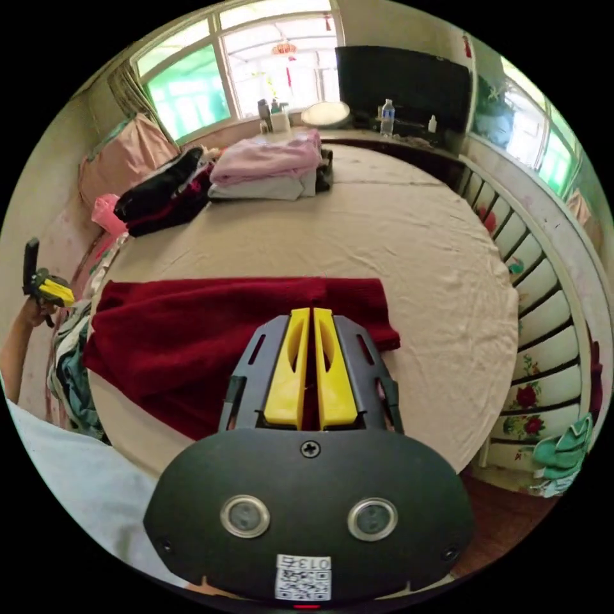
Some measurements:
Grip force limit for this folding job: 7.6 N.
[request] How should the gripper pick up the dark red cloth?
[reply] Pinch it gently by an edge or corner and lift slowly so it doesn't snag or bunch up.
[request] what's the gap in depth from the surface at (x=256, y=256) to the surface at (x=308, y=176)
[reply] 53 millimetres.
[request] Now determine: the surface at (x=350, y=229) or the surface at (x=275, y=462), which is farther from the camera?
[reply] The surface at (x=350, y=229).
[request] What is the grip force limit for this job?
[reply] The grip force limit is 7.6 N.
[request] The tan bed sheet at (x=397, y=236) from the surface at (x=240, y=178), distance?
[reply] 444 millimetres.
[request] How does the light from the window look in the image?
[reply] Bright, with some overexposed areas.
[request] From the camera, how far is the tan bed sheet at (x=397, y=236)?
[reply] 335 millimetres.
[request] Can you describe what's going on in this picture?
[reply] A gripper with yellow fingers is held over a dark red garment lying on a pale, beige-covered surface. Stacks of folded clothes sit at the far side, with a window and a large dark screen behind them. At the left, a person's hand holds another black and yellow gripper.
